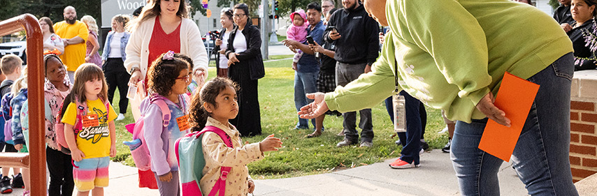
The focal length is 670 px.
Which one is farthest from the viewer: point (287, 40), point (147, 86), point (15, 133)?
point (287, 40)

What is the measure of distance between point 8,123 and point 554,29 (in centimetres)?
429

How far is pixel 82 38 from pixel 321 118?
13.1 feet

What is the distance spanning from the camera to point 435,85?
2754 mm

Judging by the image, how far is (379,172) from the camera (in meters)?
6.04

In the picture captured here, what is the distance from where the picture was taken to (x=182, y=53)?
5116 mm

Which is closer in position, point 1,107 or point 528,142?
point 528,142

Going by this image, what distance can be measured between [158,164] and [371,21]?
383cm

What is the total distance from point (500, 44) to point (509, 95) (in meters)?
0.22

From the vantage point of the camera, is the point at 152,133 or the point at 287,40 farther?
the point at 287,40

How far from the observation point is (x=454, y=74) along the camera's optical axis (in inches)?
99.4

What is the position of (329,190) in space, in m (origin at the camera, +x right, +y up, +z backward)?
(0.25, -0.75, -5.40)

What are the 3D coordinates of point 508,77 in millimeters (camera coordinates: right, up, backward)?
(810, 78, -2579)

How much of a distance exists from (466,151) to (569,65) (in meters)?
0.54

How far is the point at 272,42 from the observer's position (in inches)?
2258

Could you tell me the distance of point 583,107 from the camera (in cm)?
500

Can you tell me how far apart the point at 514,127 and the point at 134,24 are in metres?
3.31

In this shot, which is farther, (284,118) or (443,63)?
(284,118)

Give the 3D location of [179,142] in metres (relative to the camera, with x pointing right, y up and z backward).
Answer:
(-0.65, -0.24, -3.62)

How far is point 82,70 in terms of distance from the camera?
4385 mm

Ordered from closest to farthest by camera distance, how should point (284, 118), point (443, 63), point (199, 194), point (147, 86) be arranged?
point (443, 63), point (199, 194), point (147, 86), point (284, 118)

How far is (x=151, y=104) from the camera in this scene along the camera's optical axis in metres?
3.96

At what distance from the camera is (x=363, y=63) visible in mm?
7225
